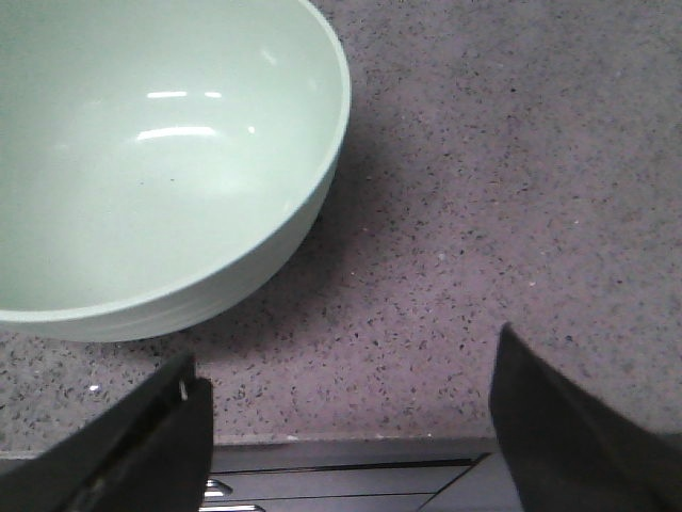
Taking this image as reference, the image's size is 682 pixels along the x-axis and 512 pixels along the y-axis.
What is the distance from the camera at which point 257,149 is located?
301mm

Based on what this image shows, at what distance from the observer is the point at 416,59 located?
365 millimetres

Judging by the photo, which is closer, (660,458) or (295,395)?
(660,458)

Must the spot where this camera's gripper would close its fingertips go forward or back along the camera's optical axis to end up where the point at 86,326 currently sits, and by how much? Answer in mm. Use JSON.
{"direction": "forward", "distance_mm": 55}

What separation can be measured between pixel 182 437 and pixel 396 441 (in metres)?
0.162

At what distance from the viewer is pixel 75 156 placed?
29.3cm

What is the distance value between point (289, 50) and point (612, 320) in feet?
0.689

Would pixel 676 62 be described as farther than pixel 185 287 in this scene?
Yes

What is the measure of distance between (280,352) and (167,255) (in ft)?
0.260

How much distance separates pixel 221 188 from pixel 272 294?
71 millimetres

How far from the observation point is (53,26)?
270mm

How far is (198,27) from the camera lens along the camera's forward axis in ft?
0.935

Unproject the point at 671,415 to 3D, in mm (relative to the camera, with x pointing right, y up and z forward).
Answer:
(152, -78, 240)

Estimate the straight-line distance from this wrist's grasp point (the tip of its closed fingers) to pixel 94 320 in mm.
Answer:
94

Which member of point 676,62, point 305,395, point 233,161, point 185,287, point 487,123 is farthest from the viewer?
point 676,62

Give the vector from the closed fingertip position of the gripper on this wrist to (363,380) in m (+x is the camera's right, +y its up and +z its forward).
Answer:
(0.010, -0.033, 0.134)

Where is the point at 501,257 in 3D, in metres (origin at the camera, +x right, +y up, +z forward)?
(0.088, -0.007, 0.282)

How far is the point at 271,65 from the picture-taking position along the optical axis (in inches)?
11.03

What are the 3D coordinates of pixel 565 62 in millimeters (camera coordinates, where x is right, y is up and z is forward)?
(155, 123, 361)

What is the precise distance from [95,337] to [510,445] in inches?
5.79

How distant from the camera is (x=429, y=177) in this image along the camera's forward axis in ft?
1.021

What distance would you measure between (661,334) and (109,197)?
0.969 feet

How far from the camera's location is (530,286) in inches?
10.78

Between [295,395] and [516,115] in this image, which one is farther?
[516,115]

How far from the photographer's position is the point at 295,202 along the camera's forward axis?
0.603ft

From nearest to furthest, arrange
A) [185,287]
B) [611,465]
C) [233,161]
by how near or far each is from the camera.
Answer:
[611,465], [185,287], [233,161]

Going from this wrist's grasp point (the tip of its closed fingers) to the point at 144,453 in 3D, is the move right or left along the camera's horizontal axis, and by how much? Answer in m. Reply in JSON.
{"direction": "left", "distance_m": 0.033}
